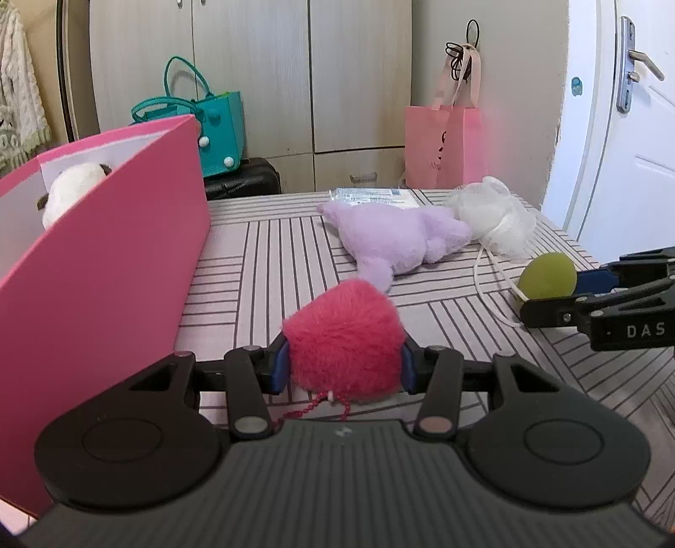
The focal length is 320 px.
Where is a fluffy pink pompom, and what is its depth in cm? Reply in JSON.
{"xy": [345, 339], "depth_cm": 13.0}
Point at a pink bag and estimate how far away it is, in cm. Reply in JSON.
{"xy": [444, 135], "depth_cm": 73.7}
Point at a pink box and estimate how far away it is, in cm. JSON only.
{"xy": [95, 290], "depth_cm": 9.0}
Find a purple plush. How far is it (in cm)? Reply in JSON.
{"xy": [390, 240], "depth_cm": 21.3}
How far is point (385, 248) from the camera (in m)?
0.211
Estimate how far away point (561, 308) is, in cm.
15.3
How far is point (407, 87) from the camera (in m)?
0.951
